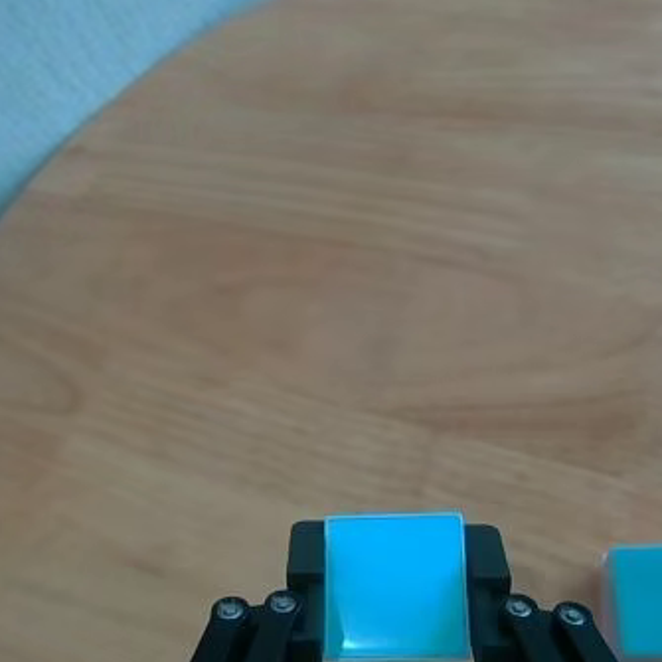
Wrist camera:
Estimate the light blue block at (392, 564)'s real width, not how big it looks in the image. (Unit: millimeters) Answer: 28 mm
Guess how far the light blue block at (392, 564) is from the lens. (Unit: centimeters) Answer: 15.9 cm
